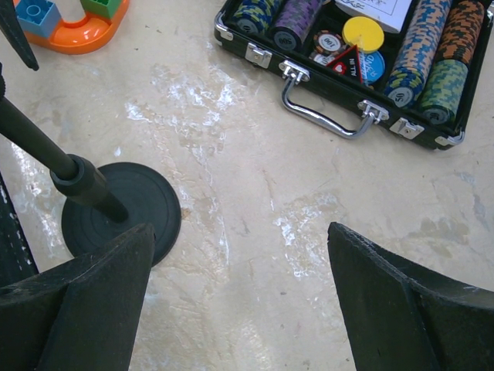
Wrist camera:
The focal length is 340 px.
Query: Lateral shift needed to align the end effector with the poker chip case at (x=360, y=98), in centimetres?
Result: 12.9 cm to the right
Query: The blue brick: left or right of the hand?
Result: Left
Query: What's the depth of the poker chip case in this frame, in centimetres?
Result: 35.9 cm
